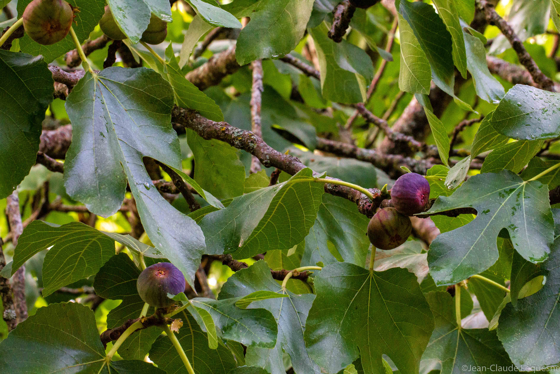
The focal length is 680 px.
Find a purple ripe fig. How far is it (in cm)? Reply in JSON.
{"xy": [160, 284], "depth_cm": 57.8}
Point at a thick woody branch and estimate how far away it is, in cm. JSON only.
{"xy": [260, 152], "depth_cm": 70.1}
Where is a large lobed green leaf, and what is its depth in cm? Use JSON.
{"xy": [123, 155], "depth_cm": 56.8}
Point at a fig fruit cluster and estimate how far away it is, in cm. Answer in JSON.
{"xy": [398, 213], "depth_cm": 57.9}
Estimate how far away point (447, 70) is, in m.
0.69
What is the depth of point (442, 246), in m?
0.55
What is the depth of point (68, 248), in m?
0.65
